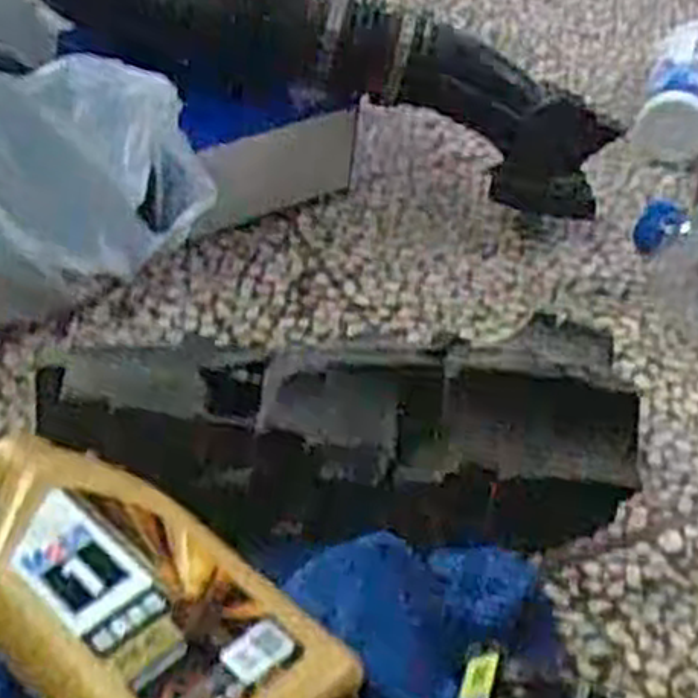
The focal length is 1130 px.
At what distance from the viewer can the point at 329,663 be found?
51.2 cm

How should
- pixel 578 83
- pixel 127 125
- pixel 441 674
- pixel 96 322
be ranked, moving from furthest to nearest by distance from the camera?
pixel 578 83 → pixel 96 322 → pixel 127 125 → pixel 441 674

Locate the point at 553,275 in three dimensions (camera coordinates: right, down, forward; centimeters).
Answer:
(15.3, -5.6, 85.1)

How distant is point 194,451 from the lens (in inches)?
23.94

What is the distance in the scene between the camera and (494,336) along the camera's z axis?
0.788 metres

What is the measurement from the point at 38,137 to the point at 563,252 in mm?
406

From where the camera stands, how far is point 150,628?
0.510 m

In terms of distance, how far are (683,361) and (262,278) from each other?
0.300m

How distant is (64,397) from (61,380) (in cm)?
1.8

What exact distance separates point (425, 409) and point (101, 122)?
0.264 metres

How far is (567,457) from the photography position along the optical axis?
0.620 meters

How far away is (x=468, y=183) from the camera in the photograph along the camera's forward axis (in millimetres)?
923

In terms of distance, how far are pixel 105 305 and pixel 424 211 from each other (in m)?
0.273

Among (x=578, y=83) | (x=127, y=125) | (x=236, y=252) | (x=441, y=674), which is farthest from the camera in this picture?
(x=578, y=83)

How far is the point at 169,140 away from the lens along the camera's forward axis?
751 mm

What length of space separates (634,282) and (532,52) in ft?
1.276

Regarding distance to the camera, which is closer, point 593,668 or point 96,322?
point 593,668

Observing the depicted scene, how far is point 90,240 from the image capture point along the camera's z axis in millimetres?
715

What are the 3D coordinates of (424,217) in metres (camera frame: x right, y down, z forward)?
(0.059, -0.104, 0.888)

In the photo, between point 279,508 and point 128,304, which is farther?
point 128,304

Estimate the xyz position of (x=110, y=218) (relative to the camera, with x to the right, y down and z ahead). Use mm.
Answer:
(-151, -82, 710)

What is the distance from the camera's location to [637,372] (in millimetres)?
778
